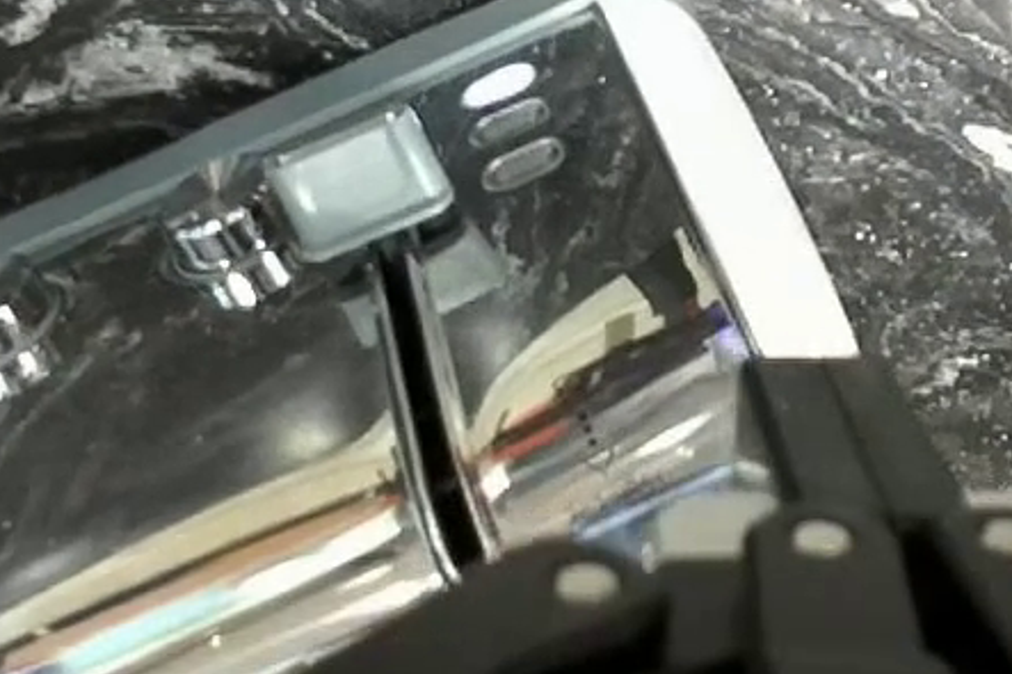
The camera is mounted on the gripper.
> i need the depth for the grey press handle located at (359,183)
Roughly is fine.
34 centimetres
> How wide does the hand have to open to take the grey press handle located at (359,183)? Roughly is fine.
3 centimetres
